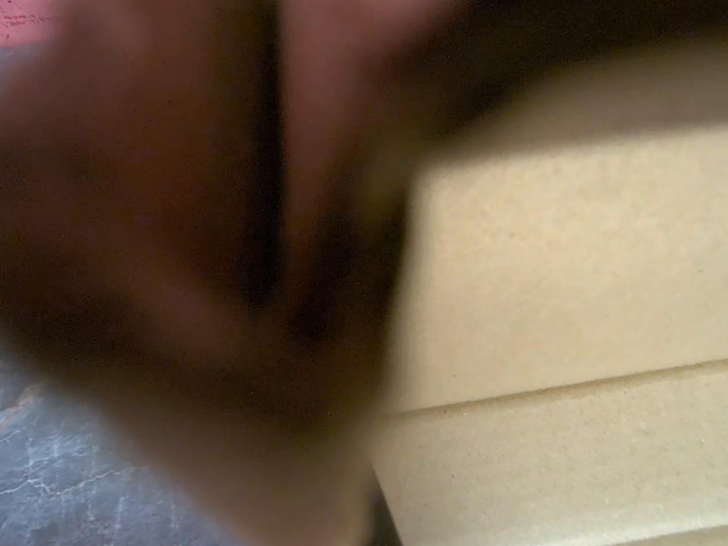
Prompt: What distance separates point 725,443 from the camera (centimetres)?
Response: 13 centimeters.

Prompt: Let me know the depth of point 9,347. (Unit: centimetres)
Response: 18 centimeters.

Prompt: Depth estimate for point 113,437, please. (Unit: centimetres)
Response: 16 centimeters.

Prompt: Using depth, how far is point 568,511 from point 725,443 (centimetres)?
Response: 5 centimeters.

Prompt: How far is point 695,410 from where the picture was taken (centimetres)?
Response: 14 centimeters.

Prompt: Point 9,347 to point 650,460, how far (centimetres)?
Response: 27 centimeters.

